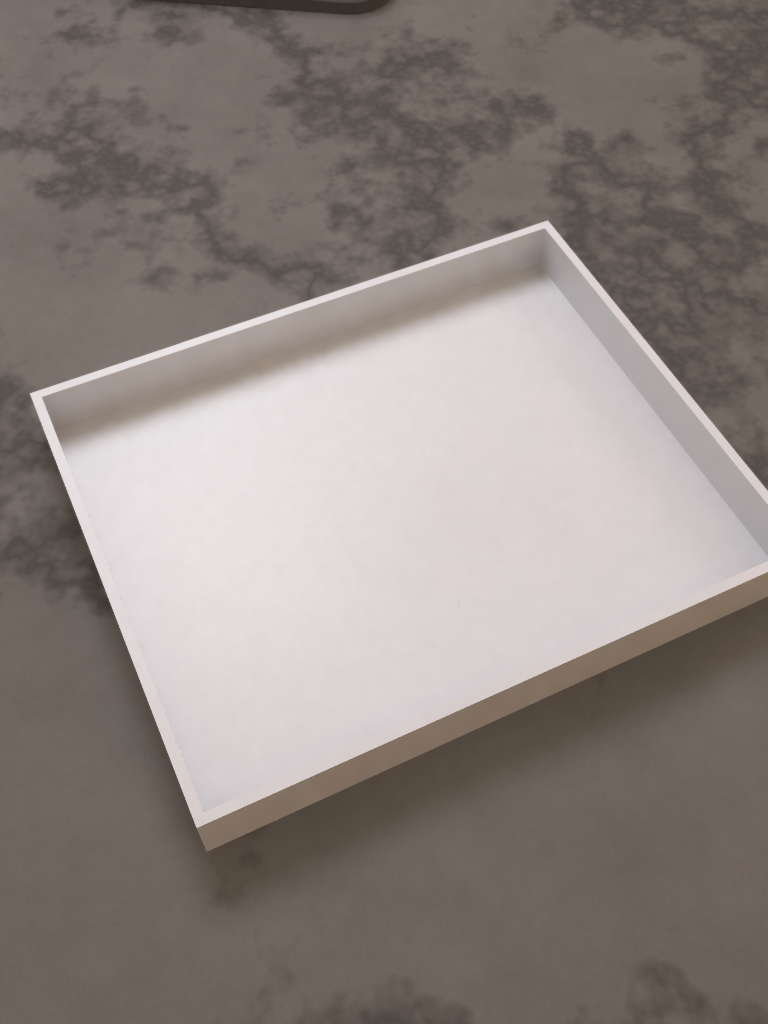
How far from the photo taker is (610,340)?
445 millimetres

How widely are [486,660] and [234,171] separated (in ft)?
0.904

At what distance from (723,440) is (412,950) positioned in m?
0.208

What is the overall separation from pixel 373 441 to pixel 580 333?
4.04 inches

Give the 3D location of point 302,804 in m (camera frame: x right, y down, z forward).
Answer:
(-0.026, 0.092, 0.344)

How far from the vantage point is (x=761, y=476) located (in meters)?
0.420

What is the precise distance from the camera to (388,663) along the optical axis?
0.372 metres

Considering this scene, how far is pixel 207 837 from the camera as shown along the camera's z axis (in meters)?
0.330

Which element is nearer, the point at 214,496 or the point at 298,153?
the point at 214,496

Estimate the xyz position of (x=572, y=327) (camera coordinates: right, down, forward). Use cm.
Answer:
(7.9, -7.7, 45.8)

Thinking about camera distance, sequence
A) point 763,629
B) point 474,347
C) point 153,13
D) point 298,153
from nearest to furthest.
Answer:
point 763,629 < point 474,347 < point 298,153 < point 153,13

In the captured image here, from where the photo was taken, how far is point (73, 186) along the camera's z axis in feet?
1.673

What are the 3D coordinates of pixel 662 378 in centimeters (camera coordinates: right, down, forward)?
(10.6, -5.1, 41.9)

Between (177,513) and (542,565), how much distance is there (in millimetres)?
135

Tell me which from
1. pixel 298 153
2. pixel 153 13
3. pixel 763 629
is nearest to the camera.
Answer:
pixel 763 629

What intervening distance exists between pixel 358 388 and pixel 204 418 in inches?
2.44

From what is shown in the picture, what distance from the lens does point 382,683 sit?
1.207ft

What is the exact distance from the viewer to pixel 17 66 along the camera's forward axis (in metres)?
0.561

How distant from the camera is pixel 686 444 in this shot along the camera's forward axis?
0.420m

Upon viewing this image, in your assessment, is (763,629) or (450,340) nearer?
(763,629)

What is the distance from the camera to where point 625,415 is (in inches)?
17.02

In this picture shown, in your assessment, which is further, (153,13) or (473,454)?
(153,13)

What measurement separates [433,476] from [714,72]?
29.7 cm
